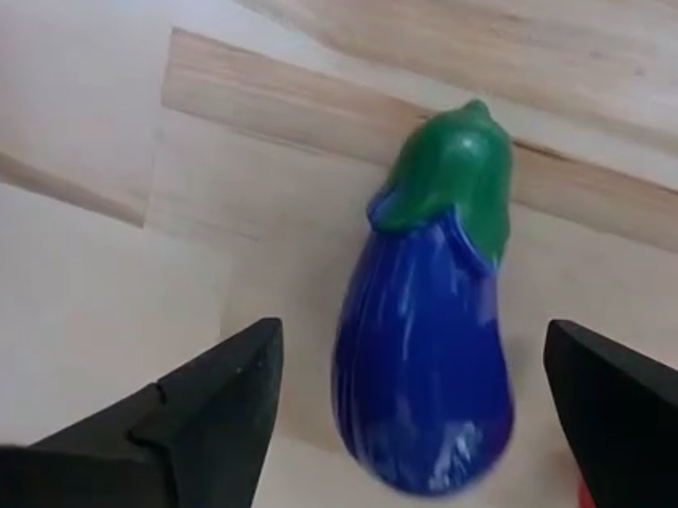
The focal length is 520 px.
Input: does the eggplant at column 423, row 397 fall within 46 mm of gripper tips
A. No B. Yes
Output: B
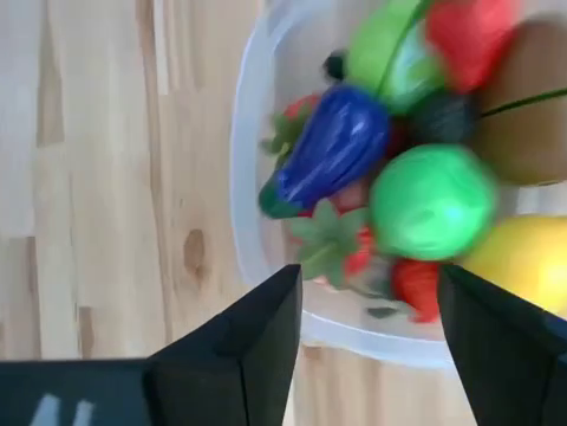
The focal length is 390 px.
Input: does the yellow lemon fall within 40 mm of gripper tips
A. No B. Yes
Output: A
